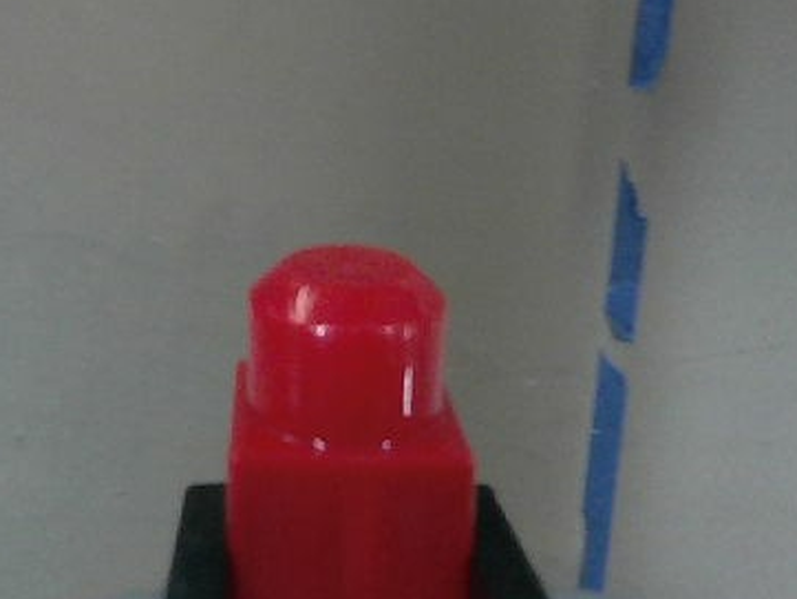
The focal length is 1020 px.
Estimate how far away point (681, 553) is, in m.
0.322
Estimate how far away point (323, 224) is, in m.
0.310
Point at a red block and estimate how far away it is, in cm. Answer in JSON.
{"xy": [349, 458], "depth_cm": 12.8}
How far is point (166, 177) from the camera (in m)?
0.308
